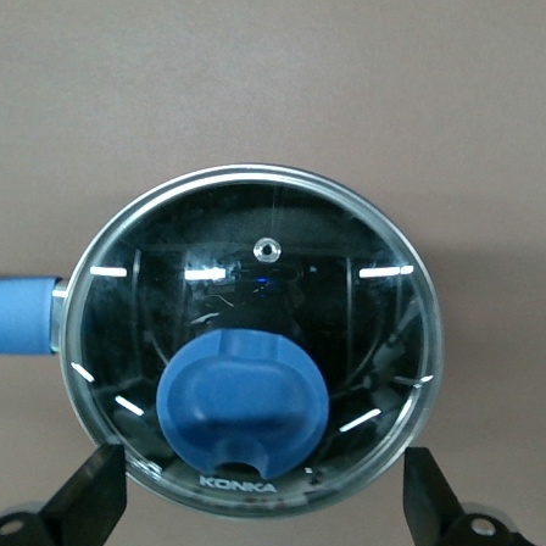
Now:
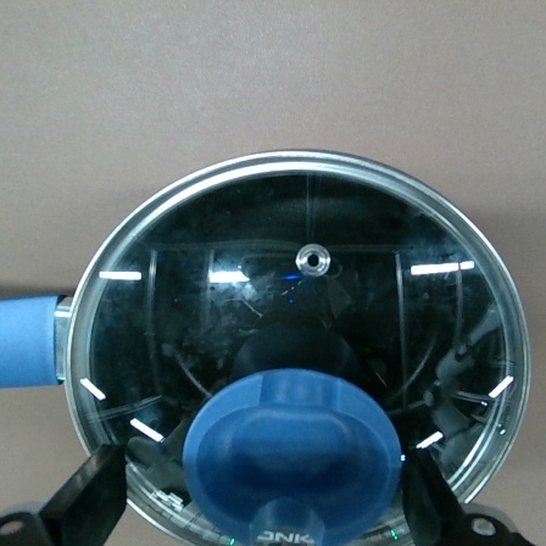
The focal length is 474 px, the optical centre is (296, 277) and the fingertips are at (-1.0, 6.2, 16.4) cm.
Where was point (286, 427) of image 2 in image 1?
[240, 376]
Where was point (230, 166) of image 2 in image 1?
[205, 174]
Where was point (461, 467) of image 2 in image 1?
[389, 432]
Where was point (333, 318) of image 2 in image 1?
[291, 311]
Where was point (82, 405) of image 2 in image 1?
[75, 384]
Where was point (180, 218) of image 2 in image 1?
[163, 214]
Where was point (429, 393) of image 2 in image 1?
[368, 377]
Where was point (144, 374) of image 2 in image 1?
[127, 358]
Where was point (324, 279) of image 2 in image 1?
[285, 281]
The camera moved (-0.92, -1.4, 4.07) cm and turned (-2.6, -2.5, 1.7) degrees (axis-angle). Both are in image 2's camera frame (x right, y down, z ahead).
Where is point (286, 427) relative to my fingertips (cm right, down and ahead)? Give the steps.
Match in image 1: (240, 376)
Lens distortion: small
Without the rotation = (240, 376) rotated by (2.6, 2.5, -1.7) degrees = (264, 355)
Shift in y = 355 − 427 = -72 px
Pixels from centre = 355 − 277 = 78 px
Depth = (focal length × move down − pixels from centre × move ahead) ÷ shift = (474 × (-1.4) − 78 × 4.07) ÷ (-72) = (-663.6 − 317.46) ÷ (-72) = -981.06 ÷ (-72) = 13.6 cm
Right of the camera = (x − centre x) × depth ÷ focal length = (286 − 296) × 13.6 ÷ 474 = -0.3 cm
Down from the camera = (y − centre y) × depth ÷ focal length = (427 − 277) × 13.6 ÷ 474 = 4.3 cm
From the fingertips = (right, down, depth) − fingertips = (-0.3, 4.3, 13.6) − (-1.0, 6.2, 16.4) = (0.7, -1.9, -2.8) cm
Would the fingertips close on that exact spot? no
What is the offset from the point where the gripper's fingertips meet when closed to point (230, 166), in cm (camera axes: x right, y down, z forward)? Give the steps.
Match in image 1: (205, 174)
Lens distortion: small
Without the rotation = (205, 174) rotated by (2.6, 2.5, -1.7) degrees = (222, 155)
Shift in y = 155 − 166 = -11 px
Pixels from centre = 155 − 277 = -122 px
Depth = (focal length × move down − pixels from centre × move ahead) ÷ shift = (474 × (-1.4) − (-122) × 4.07) ÷ (-11) = (-663.6 − (-496.54)) ÷ (-11) = -167.06 ÷ (-11) = 15.2 cm
Right of the camera = (x − centre x) × depth ÷ focal length = (230 − 296) × 15.2 ÷ 474 = -2.1 cm
Down from the camera = (y − centre y) × depth ÷ focal length = (166 − 277) × 15.2 ÷ 474 = -3.6 cm
From the fingertips = (right, down, depth) − fingertips = (-2.1, -3.6, 15.2) − (-1.0, 6.2, 16.4) = (-1.1, -9.8, -1.2) cm
Would the fingertips close on that exact spot? no
